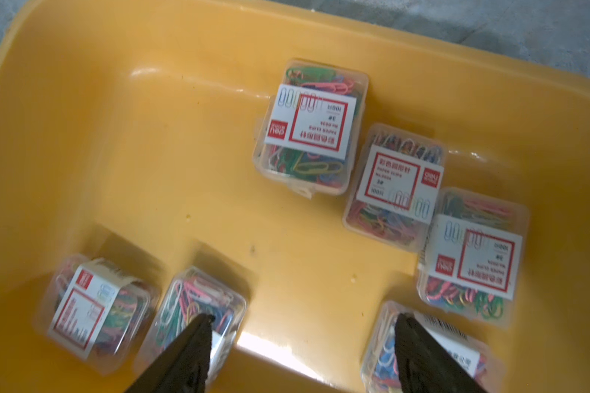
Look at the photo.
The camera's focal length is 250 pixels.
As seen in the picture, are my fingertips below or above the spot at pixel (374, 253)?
Below.
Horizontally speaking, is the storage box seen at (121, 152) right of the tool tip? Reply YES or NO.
NO.
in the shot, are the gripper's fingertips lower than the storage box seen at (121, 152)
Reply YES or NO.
YES.
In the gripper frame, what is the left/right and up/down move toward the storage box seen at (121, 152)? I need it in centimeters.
14.7cm to the left, 2.0cm up.
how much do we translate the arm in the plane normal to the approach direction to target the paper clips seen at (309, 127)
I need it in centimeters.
0.5cm to the right, 5.2cm up.
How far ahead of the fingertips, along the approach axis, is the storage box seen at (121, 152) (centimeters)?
13.2cm.
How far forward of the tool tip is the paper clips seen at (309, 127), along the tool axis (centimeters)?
8.2cm.
